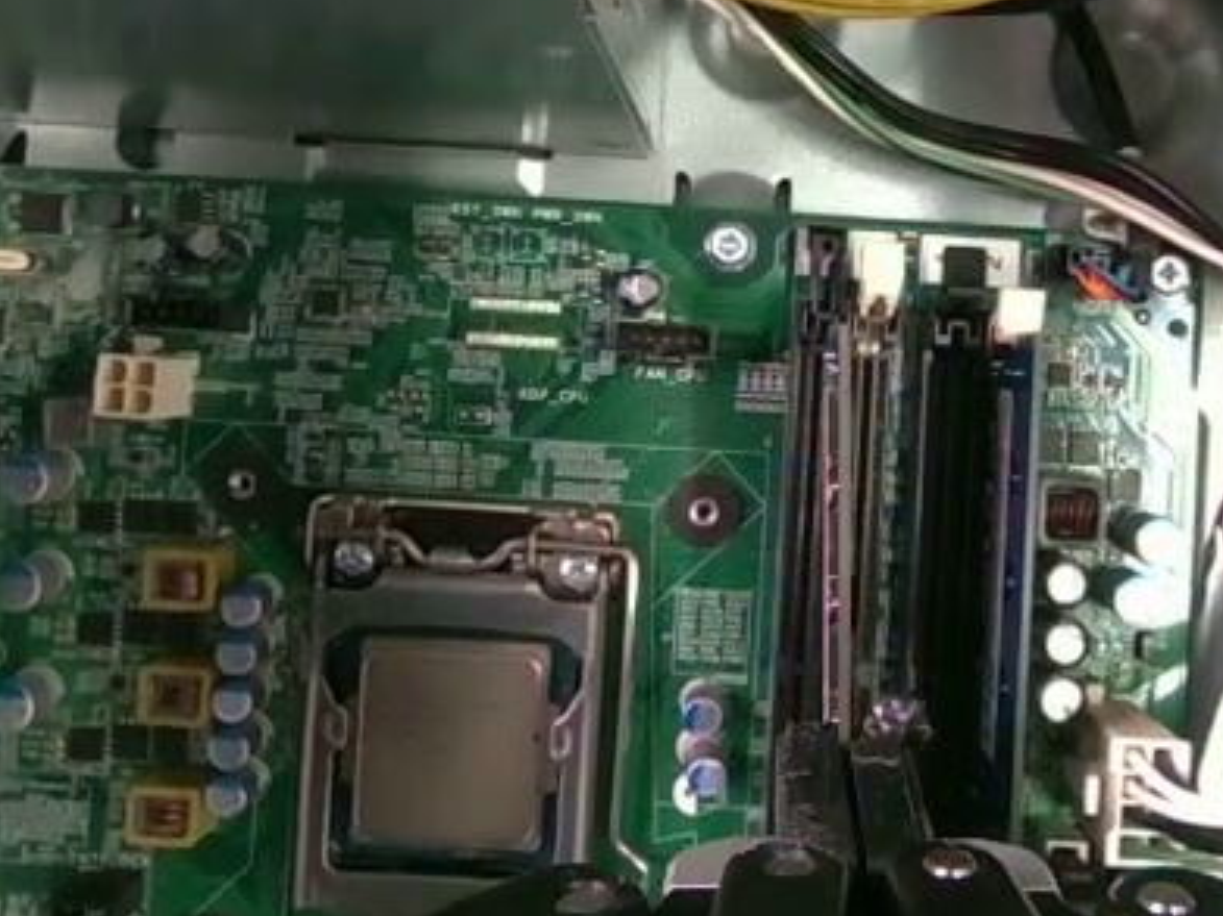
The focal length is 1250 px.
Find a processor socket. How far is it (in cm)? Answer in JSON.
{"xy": [442, 729], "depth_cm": 19.4}
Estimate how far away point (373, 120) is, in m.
0.191
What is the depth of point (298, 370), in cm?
20.2
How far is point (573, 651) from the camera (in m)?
0.196
